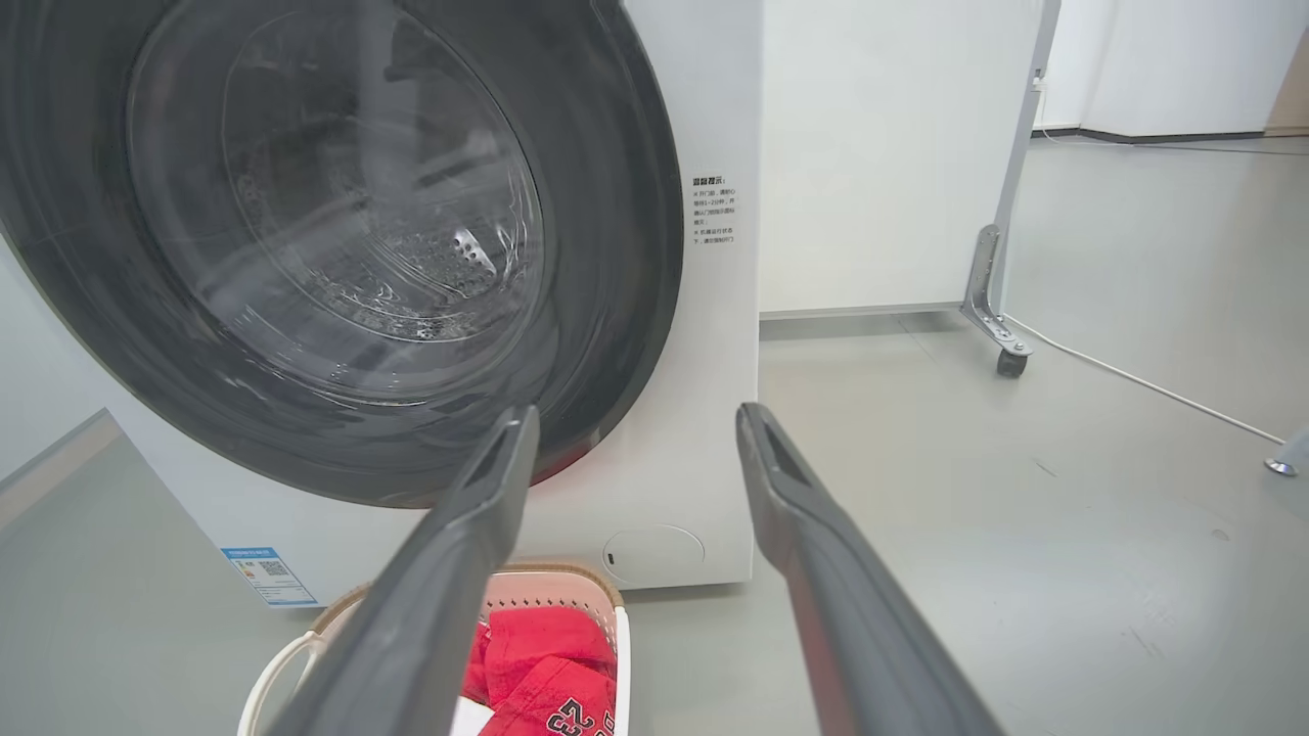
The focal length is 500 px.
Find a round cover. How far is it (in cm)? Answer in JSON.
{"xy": [653, 554], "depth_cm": 57.2}
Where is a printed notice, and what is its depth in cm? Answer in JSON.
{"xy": [712, 209], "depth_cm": 36.8}
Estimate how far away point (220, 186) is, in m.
0.373
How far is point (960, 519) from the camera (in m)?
0.677
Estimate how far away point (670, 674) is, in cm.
55.1
